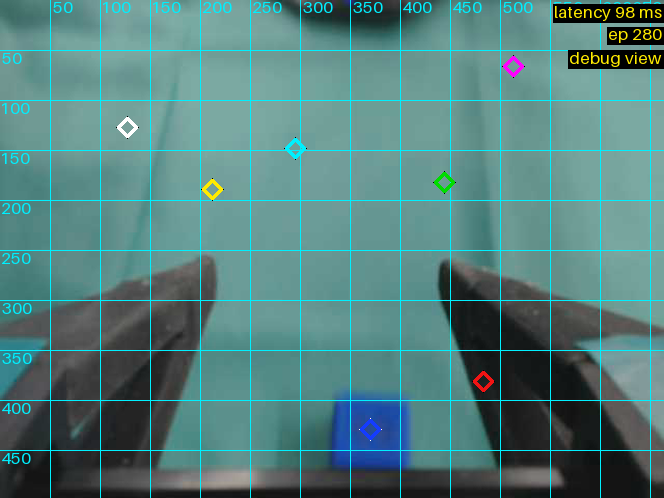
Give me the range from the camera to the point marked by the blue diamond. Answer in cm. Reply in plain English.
Measured from the camera, the point marked by the blue diamond is 33.6cm away.
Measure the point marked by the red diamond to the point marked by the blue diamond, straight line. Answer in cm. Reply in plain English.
Measured in 3D, the distance from the point marked by the red diamond to the point marked by the blue diamond is 20.9cm.
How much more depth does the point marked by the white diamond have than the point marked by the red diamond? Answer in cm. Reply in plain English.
From the viewpoint, the point marked by the white diamond is farther than the point marked by the red diamond by approximately 36.3cm.
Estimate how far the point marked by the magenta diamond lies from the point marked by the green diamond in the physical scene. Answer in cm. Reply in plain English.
A straight line from the point marked by the green diamond to the point marked by the magenta diamond would be 14.0cm long.
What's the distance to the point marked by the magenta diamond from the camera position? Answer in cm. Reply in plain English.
The distance between the lens and the point marked by the magenta diamond is 54.4cm.
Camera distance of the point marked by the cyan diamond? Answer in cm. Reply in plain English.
The picture puts the point marked by the cyan diamond at a depth of 49.3cm.
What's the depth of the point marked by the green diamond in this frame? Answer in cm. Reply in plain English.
The point marked by the green diamond sits 47.8cm from the camera.
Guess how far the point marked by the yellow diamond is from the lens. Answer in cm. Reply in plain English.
The point marked by the yellow diamond appears at a camera distance of 47.1cm.
